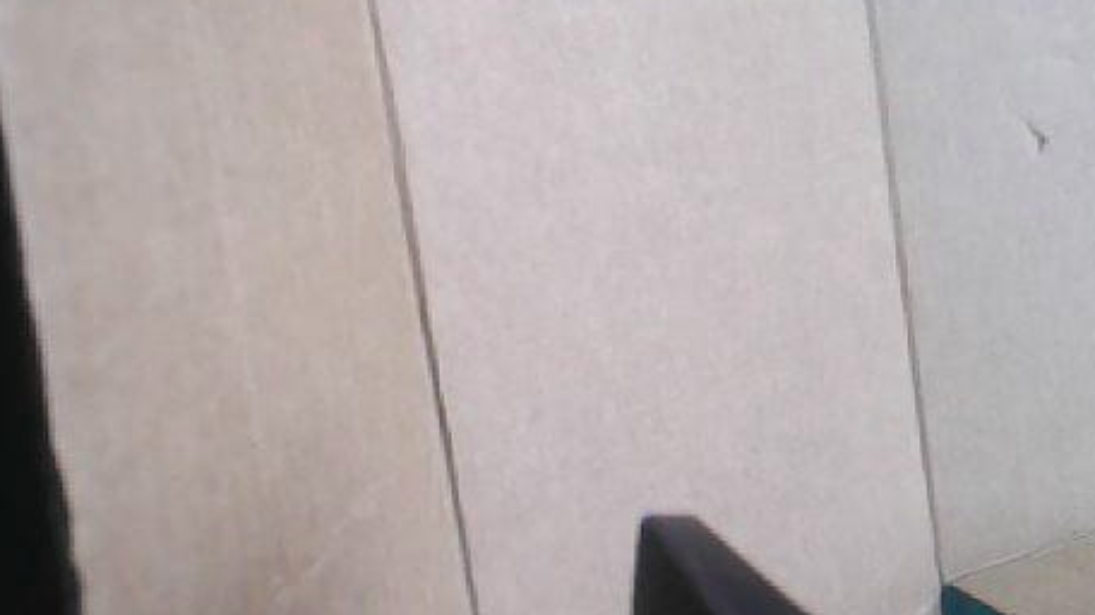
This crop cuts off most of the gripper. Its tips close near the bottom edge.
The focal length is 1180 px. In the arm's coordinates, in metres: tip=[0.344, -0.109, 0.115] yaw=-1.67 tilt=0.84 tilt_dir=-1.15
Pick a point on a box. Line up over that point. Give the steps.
Box: pixel (594, 140)
Where the gripper would land: (165, 554)
Gap right in the image: about 0.098 m
Gap up in the image: about 0.062 m
Image right, in the arm's axes = (cos(yaw), sin(yaw)) = (cos(-1.67), sin(-1.67)) = (-0.099, -0.995)
Image up, in the arm's axes = (-sin(yaw), cos(yaw)) = (0.995, -0.099)
Move = gap right * image right + gap up * image up = 0.098 * (-0.099, -0.995) + 0.062 * (0.995, -0.099) = (0.052, -0.104) m
Goal = tip + move = (0.344, -0.109) + (0.052, -0.104) = (0.396, -0.213) m
Length of the move = sqrt(0.052^2 + (-0.104)^2) = 0.116 m
Lined up already (within 0.02 m)? 0.116 >= 0.02, so no
